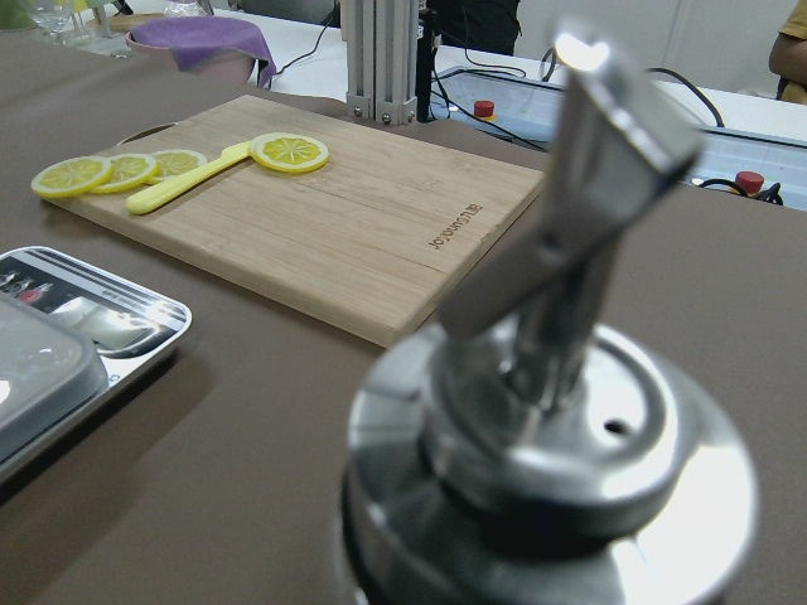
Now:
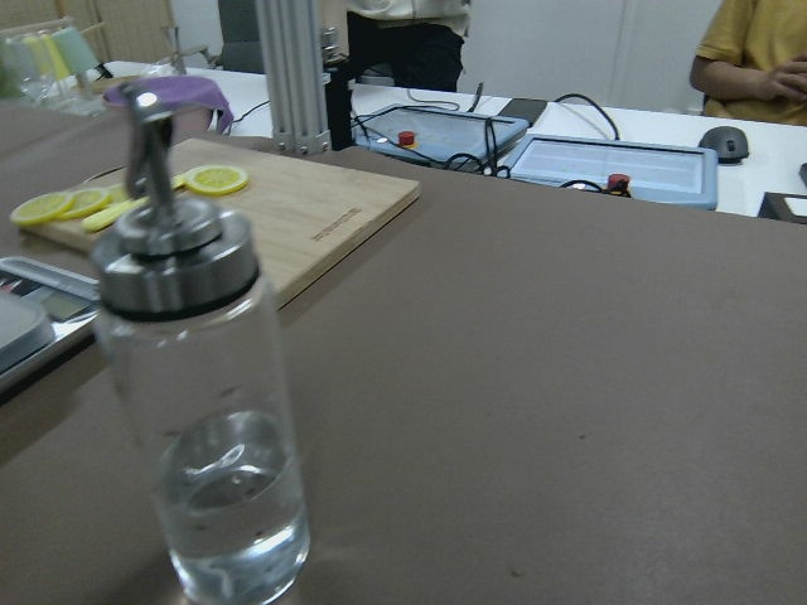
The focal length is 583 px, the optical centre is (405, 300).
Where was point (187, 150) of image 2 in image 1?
[243, 110]
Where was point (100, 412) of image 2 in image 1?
[175, 505]
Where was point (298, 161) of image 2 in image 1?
[383, 134]
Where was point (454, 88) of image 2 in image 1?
[511, 52]
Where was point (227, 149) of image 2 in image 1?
[292, 112]
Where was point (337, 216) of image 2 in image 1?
[453, 213]
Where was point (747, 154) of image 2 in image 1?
out of view
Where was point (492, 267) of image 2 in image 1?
[666, 299]
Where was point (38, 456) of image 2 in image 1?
[91, 583]
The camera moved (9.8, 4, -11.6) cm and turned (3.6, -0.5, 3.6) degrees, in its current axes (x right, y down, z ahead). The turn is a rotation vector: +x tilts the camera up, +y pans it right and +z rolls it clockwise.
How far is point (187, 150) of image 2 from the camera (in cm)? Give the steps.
Same point in image 1: (243, 110)
Lens distortion: small
With the camera's turn undone = (243, 110) rotated by (-3.6, 0.5, -3.6) degrees = (241, 160)
Disparity in x = 241 - 187 = 54 px
Pixels from centre = 241 - 405 = -164 px
Depth = (focal length · move right - pixels from centre · move ahead) / disparity = (583 · 9.8 - (-164) · (-11.6)) / 54 = (5713.4 - 1902.4) / 54 = 3811 / 54 = 70.6 cm
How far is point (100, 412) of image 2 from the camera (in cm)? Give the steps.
Same point in image 1: (175, 505)
Lens distortion: small
With the camera's turn undone = (175, 505) rotated by (-3.6, 0.5, -3.6) degrees = (190, 561)
Disparity in y = 561 - 412 = 149 px
Pixels from centre = 561 - 300 = 261 px
Depth = (focal length · move down - pixels from centre · move ahead) / disparity = (583 · 4 - 261 · (-11.6)) / 149 = (2332 - (-3027.6)) / 149 = 5359.6 / 149 = 36.0 cm
